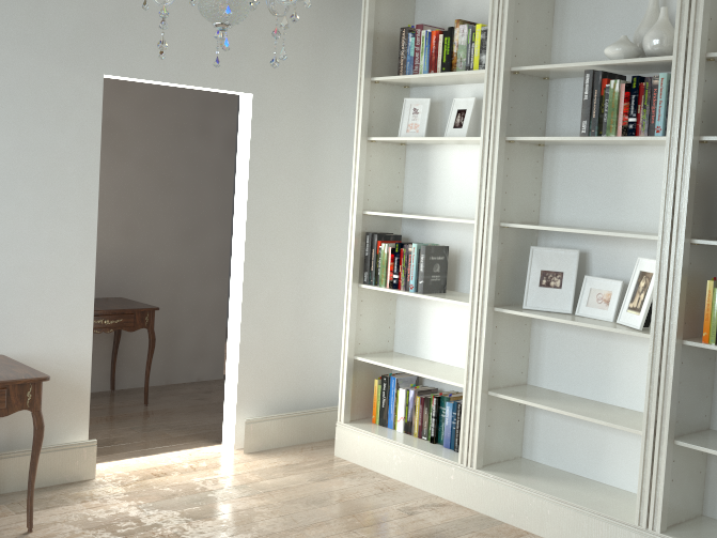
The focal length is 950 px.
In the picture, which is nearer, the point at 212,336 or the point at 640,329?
the point at 640,329

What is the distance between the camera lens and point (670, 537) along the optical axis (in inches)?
153

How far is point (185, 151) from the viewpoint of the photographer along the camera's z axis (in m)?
6.81

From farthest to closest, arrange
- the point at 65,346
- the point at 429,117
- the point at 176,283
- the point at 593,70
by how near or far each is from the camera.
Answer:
the point at 176,283
the point at 429,117
the point at 65,346
the point at 593,70

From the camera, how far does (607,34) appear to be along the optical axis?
4.49 meters

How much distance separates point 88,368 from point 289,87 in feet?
6.31

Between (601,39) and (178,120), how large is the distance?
10.9 ft

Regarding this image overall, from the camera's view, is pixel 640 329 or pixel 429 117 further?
pixel 429 117

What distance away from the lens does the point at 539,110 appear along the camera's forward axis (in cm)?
471

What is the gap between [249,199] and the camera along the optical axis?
526 cm

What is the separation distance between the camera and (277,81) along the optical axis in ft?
17.4

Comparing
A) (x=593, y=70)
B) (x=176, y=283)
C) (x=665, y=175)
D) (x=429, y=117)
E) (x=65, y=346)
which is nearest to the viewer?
(x=665, y=175)

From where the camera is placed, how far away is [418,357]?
542 cm

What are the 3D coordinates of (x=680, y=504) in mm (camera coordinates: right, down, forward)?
(1341, 981, 4043)

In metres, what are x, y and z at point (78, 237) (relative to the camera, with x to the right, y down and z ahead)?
(-1.37, -0.15, 4.60)

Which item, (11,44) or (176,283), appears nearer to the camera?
(11,44)

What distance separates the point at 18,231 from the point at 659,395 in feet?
9.64

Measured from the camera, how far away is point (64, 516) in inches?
164

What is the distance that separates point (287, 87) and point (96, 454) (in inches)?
90.2

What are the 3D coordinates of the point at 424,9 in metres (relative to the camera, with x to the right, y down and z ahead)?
(0.37, -1.47, 5.36)

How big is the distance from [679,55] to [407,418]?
2379 millimetres

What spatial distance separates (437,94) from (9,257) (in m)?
2.45

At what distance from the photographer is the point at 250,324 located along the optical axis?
536 cm
